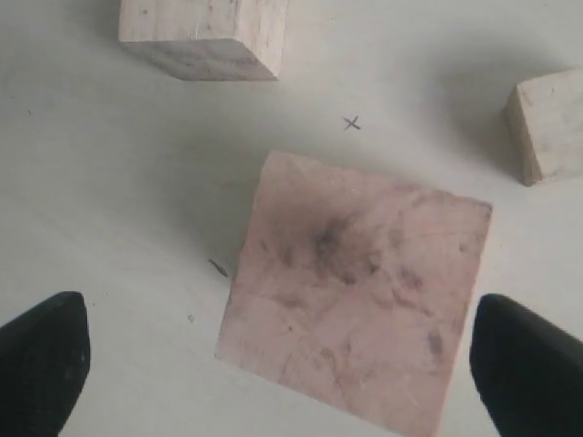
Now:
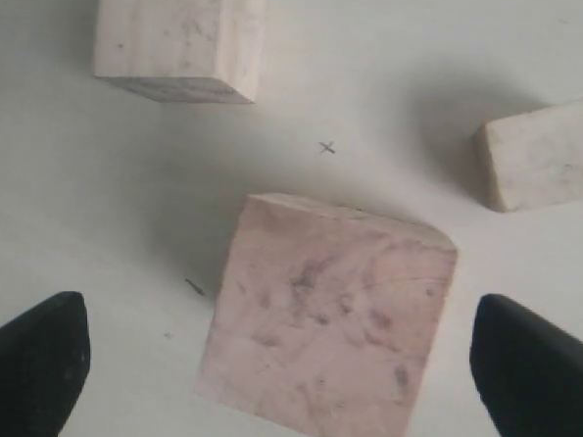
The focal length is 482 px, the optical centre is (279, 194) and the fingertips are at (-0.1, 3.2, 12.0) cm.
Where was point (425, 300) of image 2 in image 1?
[459, 257]
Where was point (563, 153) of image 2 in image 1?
out of view
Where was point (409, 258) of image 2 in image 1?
[440, 211]
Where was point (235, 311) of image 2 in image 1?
[257, 269]
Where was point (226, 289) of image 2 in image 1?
[248, 247]
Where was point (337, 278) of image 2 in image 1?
[363, 234]
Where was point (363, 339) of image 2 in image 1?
[392, 300]
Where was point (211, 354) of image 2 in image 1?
[231, 315]
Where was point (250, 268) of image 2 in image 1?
[272, 225]
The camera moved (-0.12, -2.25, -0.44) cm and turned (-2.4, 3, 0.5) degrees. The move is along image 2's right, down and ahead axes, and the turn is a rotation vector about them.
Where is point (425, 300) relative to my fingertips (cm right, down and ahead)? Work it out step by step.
Match in image 1: (459, 257)
Lens distortion: small
Without the rotation = (459, 257) rotated by (2.4, -3, -0.5) degrees = (430, 234)
Parallax in y = 234 − 300 = -66 px
Pixels from centre = 234 − 194 = 40 px
Depth = (focal length × move down − pixels from centre × move ahead) ÷ parallax = (482 × (-2.25) − 40 × (-0.44)) ÷ (-66) = (-1084.5 − (-17.6)) ÷ (-66) = -1066.9 ÷ (-66) = 16.2 cm
Right of the camera = (x − centre x) × depth ÷ focal length = (425 − 279) × 16.2 ÷ 482 = 4.9 cm
Down from the camera = (y − centre y) × depth ÷ focal length = (300 − 194) × 16.2 ÷ 482 = 3.6 cm
Offset = (right, down, depth) − fingertips = (4.9, 3.6, 16.2) − (-0.1, 3.2, 12.0) = (5.0, 0.4, 4.2) cm
Between the fingers? no
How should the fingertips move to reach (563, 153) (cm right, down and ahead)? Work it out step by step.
Match in image 1: out of view, so can't triangulate
Estimated depth ≈ 18.9 cm
Right of the camera = (x − centre x) × depth ÷ focal length = (563 − 279) × 18.9 ÷ 482 = 11.1 cm
Down from the camera = (y − centre y) × depth ÷ focal length = (153 − 194) × 18.9 ÷ 482 = -1.6 cm
Offset = (right, down, depth) − fingertips = (11.1, -1.6, 18.9) − (-0.1, 3.2, 12.0) = (11.2, -4.8, 6.9) cm
Between the fingers? no
